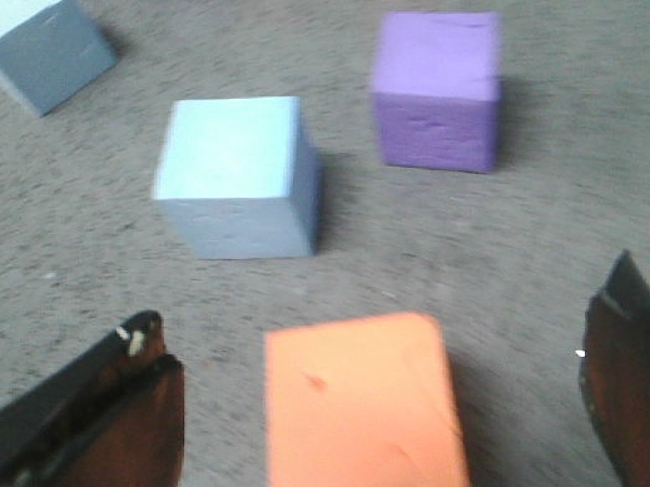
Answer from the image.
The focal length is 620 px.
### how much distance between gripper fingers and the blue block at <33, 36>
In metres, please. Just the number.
0.334

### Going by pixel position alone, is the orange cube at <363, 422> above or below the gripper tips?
below

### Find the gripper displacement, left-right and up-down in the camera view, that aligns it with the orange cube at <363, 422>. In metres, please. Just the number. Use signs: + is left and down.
[+0.004, +0.079]

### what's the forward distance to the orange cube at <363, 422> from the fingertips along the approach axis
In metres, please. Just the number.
0.070

